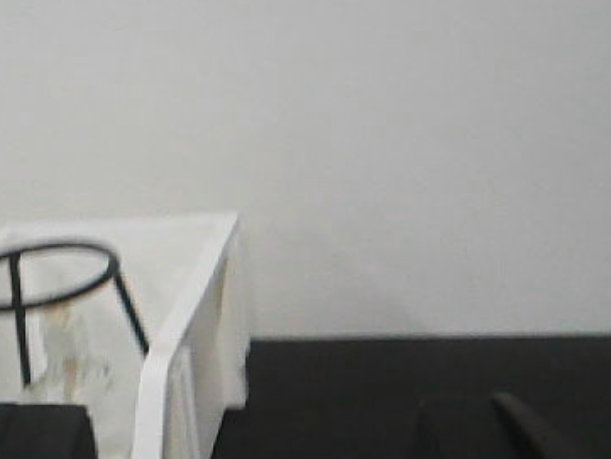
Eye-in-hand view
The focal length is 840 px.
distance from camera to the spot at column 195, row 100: 55.2 centimetres
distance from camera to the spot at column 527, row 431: 9.9 centimetres
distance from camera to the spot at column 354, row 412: 50.5 centimetres
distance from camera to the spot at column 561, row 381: 52.5 centimetres
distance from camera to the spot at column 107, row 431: 42.0 centimetres
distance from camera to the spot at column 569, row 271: 56.8 centimetres
